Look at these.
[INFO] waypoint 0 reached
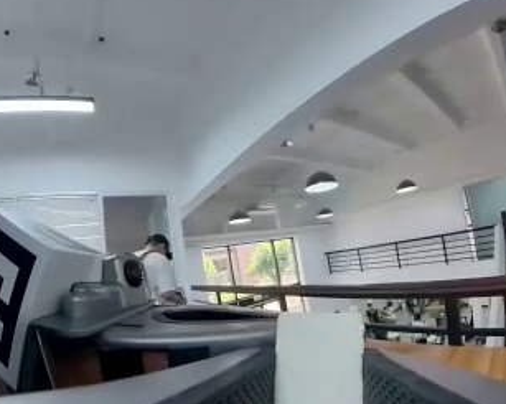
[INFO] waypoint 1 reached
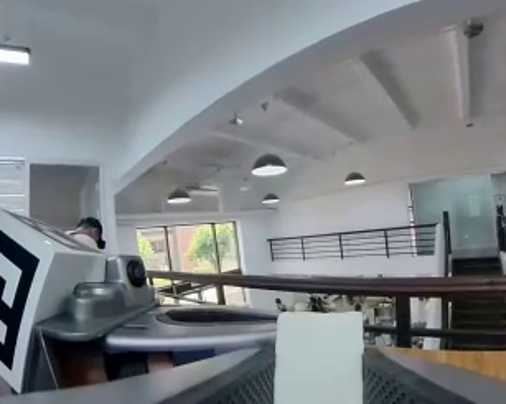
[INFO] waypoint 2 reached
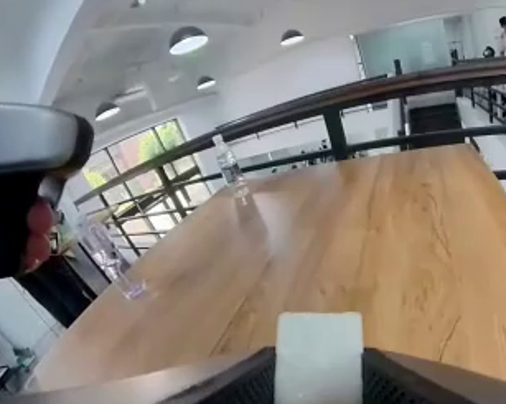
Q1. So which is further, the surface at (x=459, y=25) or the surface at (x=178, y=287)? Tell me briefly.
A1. The surface at (x=459, y=25) sits farther back.

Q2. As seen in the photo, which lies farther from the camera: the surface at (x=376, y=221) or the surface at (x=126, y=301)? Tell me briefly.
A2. The surface at (x=126, y=301), I'd say.

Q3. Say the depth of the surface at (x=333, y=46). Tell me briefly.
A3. Roughly 5.12 metres.

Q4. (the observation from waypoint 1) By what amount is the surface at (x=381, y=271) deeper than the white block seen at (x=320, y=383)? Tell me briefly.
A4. My estimate is 5.29 metres.

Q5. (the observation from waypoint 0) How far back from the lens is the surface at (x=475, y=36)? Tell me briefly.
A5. It's roughly 2.19 metres from the lens.

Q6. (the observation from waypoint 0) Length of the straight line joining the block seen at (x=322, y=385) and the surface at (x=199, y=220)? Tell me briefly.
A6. The distance is about 6.24 metres.

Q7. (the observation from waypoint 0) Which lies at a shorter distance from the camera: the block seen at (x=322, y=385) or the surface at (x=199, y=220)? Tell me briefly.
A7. The block seen at (x=322, y=385) is nearer the lens.

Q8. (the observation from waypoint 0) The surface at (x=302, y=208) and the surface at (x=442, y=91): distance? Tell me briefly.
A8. My estimate is 4.61 metres.

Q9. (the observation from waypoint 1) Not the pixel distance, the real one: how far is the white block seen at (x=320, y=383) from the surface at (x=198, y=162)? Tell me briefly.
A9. It comes to 6.14 metres.

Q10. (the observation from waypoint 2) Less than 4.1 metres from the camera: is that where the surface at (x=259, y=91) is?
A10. No.

